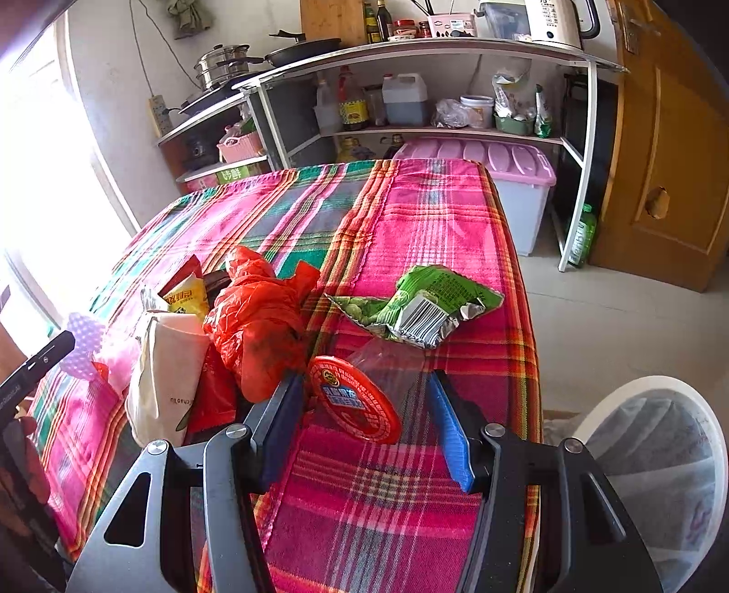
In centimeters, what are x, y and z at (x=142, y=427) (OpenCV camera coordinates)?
(-12.9, 7.0, 11.6)

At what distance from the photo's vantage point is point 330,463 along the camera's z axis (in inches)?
4.51

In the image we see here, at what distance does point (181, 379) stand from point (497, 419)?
16.2cm

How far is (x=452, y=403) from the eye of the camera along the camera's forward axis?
0.09 meters

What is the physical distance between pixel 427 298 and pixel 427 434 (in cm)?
6.2

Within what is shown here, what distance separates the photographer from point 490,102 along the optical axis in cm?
73.3

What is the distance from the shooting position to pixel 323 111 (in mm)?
935

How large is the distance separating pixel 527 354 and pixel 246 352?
5.52 inches

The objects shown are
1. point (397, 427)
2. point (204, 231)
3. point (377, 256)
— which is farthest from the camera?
point (204, 231)

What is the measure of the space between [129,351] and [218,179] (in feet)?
3.95

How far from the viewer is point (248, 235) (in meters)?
0.28

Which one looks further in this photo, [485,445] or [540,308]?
[540,308]

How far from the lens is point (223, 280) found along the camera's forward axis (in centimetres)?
22.1

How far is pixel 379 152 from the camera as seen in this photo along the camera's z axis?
1092mm

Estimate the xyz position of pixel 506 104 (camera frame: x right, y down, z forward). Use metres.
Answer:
(0.488, -0.687, 0.672)

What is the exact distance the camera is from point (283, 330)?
0.400ft
